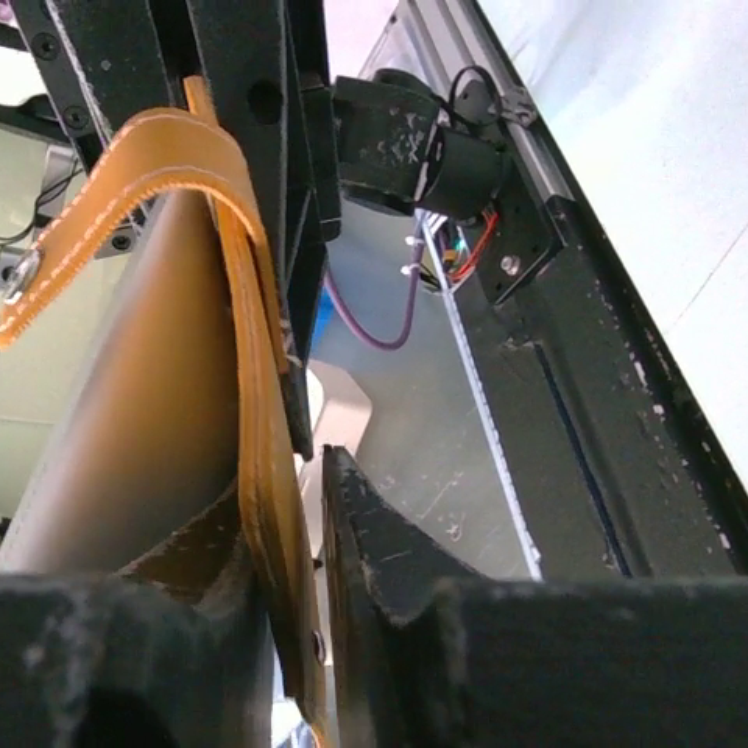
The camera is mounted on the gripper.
Q: is the orange leather at [169, 155] on the gripper's right side
Answer yes or no.
A: no
Q: What distance separates the orange leather at [169, 155] from the camera (inches)?
A: 4 inches
